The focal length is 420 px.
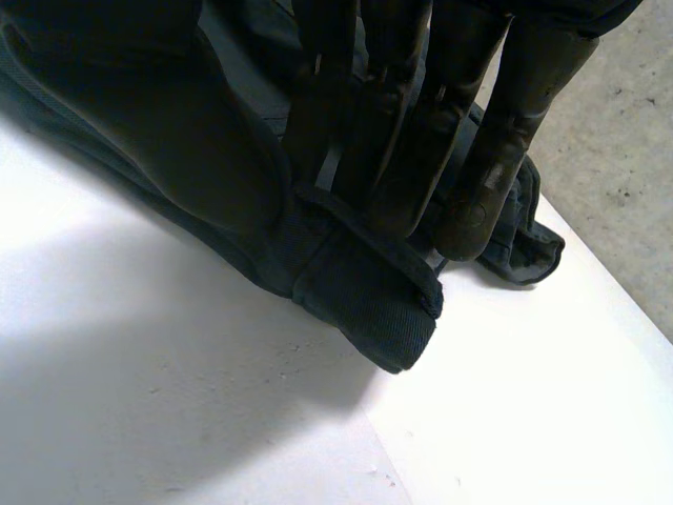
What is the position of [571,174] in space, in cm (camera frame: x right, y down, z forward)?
(33.6, -10.6, 57.9)

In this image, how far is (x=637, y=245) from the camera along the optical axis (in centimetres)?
53.3

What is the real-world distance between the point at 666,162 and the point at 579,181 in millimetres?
95

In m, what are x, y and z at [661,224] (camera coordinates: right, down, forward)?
(0.414, -0.031, 0.515)

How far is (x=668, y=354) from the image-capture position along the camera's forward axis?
47.1cm

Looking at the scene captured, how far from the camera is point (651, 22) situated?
512mm

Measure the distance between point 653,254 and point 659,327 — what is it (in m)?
0.094

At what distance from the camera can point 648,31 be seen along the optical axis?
0.514 metres

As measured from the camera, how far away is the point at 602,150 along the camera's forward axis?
0.554 metres

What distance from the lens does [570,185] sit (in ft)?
1.906

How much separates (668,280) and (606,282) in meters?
0.087

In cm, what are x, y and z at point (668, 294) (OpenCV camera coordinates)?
(42.2, 5.7, 51.5)

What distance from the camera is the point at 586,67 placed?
56.1 cm

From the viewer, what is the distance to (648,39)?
0.514 metres

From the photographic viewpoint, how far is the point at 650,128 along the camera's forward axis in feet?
1.699
